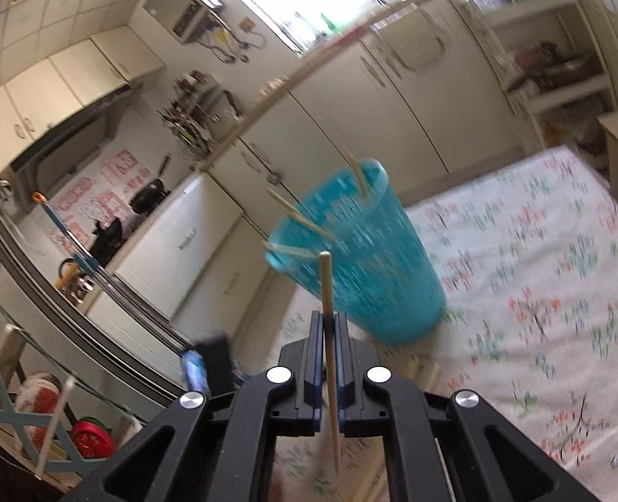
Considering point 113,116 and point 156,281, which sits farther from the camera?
point 113,116

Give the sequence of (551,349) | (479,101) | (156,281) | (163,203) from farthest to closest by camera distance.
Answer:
(163,203) > (156,281) > (479,101) > (551,349)

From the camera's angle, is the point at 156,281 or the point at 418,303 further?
the point at 156,281

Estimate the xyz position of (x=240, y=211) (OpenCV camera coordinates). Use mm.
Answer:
(-406, -232, 1616)

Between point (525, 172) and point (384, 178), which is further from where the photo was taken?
point (525, 172)

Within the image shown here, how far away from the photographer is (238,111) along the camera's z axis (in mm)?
1631

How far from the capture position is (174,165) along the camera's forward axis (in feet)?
6.351

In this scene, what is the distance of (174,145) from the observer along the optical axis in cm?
191.2

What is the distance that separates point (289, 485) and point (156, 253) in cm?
118.7

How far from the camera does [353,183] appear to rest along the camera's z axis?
0.288 meters

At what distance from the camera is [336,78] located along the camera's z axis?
0.937m

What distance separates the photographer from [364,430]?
66mm

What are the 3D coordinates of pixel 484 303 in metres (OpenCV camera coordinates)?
(0.174, 0.053, 0.236)

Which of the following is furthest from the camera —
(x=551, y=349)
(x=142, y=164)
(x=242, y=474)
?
(x=142, y=164)

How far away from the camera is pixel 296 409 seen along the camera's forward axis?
0.234ft

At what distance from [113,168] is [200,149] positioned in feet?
2.247

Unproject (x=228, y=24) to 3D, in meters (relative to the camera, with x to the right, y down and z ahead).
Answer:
(-0.535, -1.408, 1.266)

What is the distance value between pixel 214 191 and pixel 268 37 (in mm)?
995

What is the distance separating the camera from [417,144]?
3.327 ft

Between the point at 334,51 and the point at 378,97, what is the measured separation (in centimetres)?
25.3

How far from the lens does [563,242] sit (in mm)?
196

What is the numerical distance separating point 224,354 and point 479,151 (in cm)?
113.9

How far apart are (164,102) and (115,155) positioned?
571mm
